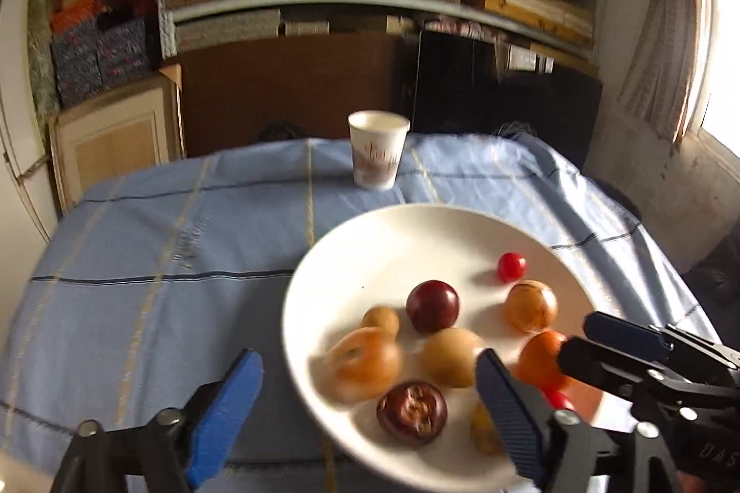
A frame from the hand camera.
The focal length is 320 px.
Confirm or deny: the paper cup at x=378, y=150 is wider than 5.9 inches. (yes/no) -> no
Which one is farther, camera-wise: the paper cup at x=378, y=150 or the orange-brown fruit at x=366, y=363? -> the paper cup
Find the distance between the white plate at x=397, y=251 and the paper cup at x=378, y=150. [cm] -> 13.2 centimetres
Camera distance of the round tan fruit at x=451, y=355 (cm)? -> 18.7 centimetres
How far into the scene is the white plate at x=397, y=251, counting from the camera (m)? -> 0.289 metres
